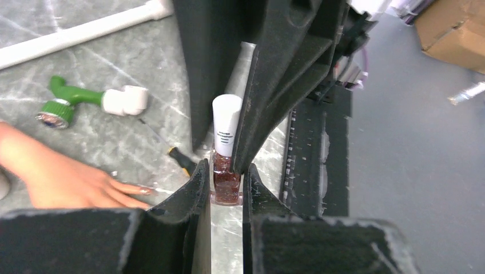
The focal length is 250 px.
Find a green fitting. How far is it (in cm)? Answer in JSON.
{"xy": [56, 114], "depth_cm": 34.2}
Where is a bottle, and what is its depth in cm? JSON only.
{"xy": [227, 102], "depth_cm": 11.9}
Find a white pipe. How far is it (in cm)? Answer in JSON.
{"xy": [32, 48], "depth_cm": 38.7}
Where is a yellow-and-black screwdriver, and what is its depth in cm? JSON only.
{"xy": [186, 162], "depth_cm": 37.7}
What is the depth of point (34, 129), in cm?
36.1
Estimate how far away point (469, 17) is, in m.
0.537
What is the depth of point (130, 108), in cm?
37.5
